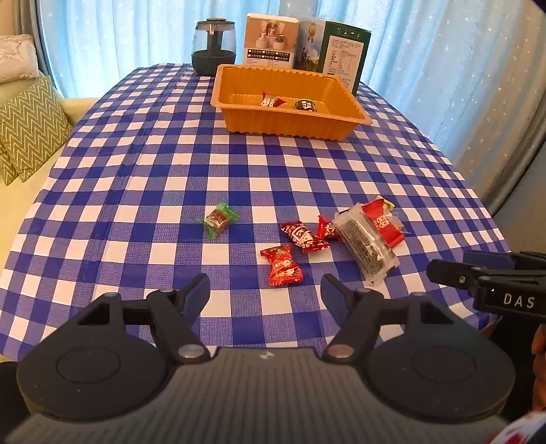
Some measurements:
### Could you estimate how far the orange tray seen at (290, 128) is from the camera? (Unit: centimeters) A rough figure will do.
42

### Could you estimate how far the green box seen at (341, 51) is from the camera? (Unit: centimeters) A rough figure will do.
50

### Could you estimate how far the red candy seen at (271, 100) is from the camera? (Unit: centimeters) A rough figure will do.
45

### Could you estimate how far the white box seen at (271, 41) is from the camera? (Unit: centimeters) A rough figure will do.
54

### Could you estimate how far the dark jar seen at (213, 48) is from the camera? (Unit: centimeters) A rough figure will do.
58

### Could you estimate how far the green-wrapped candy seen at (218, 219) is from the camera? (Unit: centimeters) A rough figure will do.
28

